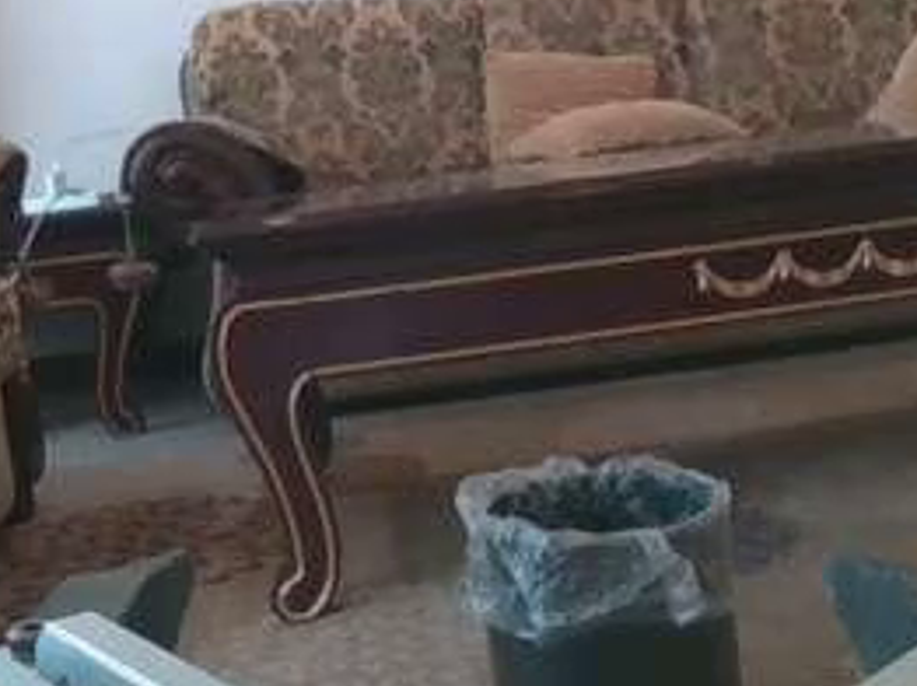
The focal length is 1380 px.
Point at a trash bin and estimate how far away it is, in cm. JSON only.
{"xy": [596, 579], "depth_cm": 112.4}
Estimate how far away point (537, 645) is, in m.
1.12
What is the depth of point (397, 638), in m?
1.66
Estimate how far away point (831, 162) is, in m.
1.74
